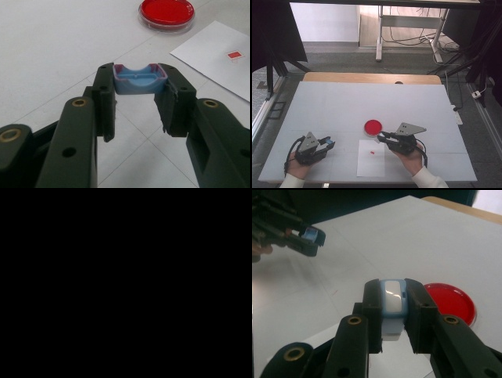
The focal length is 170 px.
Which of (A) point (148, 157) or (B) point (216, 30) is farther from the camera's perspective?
(B) point (216, 30)

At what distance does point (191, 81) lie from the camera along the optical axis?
183 mm

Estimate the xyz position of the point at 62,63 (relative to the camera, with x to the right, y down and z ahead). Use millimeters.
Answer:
(-73, -35, 198)

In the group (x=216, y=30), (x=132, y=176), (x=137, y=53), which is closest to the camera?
(x=132, y=176)

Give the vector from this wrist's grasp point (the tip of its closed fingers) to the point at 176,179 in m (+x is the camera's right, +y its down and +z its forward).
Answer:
(0.035, 0.069, 0.020)

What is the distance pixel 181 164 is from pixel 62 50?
7.19 inches

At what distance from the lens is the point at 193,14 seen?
0.23 meters

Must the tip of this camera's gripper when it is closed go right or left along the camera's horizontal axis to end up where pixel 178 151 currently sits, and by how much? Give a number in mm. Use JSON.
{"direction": "right", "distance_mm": 40}

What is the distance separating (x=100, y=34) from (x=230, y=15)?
201 mm

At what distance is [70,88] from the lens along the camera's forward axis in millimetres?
177

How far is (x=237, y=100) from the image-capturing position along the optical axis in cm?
16.9

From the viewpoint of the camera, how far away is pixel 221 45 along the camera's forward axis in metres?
0.22

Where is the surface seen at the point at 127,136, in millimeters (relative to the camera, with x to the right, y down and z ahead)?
(2, 36, 148)

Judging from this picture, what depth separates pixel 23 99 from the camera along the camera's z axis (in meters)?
0.17

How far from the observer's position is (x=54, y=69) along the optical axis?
0.19 meters

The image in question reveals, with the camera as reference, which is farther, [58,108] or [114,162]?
[58,108]

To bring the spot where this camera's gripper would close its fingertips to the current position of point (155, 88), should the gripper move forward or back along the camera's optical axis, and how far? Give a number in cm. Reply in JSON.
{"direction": "back", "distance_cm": 3.3}

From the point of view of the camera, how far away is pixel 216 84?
0.594 feet

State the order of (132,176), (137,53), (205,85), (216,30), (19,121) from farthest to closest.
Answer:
(216,30)
(137,53)
(205,85)
(19,121)
(132,176)

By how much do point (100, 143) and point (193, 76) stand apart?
0.12 m

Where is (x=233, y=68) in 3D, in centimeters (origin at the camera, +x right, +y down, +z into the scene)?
(12.4, -2.9, 19.4)

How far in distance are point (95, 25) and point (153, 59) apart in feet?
0.34

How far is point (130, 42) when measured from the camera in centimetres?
22.2

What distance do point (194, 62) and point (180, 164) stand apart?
12.0 centimetres

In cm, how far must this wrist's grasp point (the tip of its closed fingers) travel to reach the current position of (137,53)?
11.1

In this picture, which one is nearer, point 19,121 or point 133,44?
point 19,121

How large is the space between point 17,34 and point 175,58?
0.21 metres
